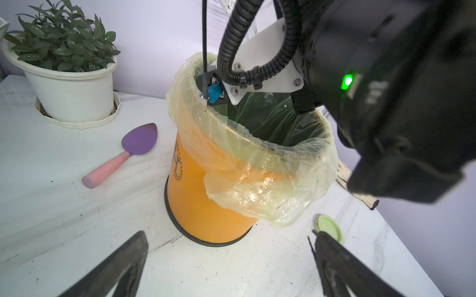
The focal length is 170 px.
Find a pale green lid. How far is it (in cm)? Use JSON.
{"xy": [324, 224], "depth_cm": 47.2}
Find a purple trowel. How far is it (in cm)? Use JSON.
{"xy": [139, 140], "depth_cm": 42.6}
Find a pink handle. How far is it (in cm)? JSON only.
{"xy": [96, 176], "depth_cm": 31.1}
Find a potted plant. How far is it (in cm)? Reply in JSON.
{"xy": [65, 53], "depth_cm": 29.9}
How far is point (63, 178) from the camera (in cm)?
31.8
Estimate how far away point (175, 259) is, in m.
0.302
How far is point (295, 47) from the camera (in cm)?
11.2
